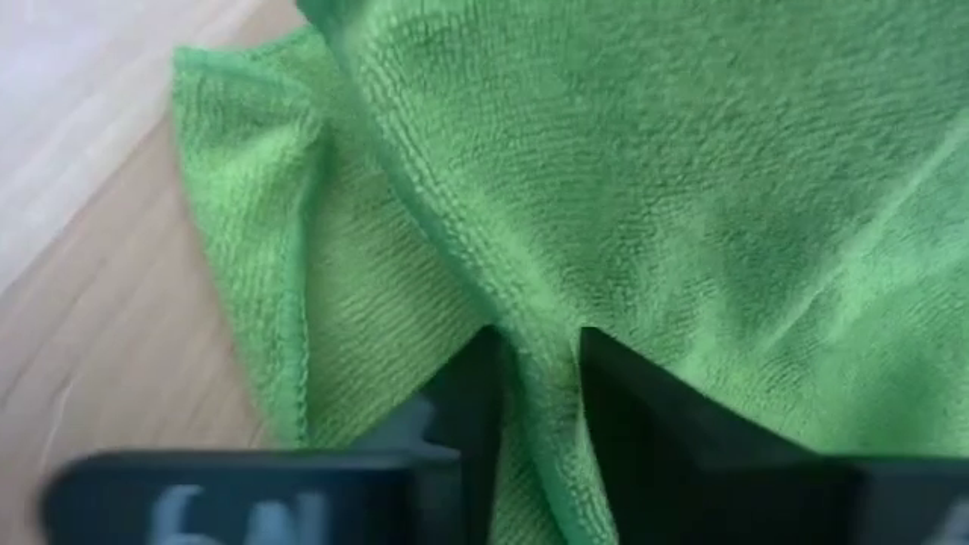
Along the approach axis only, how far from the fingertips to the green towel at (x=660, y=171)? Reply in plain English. Only counting the approach direction, the green towel at (x=660, y=171) is forward of the fingertip plane by 1.9 centimetres.
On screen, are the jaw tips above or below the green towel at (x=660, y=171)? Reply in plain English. The jaw tips appear below the green towel at (x=660, y=171) in the image.
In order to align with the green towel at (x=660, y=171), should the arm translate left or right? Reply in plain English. Aligning the TCP with the green towel at (x=660, y=171) requires a shift to the right.
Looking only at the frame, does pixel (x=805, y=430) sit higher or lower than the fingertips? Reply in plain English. In the frame, pixel (x=805, y=430) appears lower than the fingertips.
